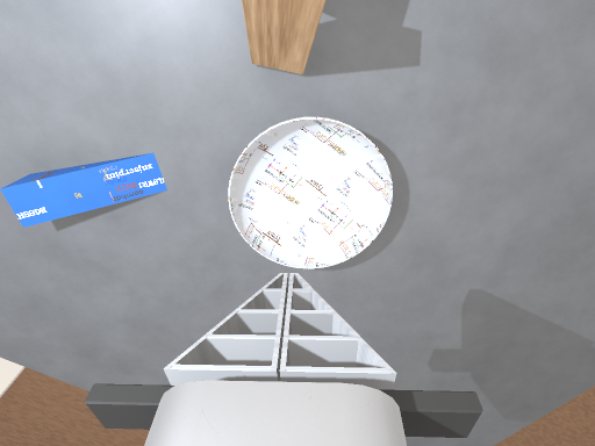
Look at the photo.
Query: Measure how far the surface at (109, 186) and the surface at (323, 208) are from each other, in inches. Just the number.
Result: 9
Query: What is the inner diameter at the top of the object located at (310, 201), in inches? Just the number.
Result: 6
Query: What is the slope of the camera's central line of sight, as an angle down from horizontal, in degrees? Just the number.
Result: 62
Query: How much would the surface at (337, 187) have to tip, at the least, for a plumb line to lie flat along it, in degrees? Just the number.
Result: 90
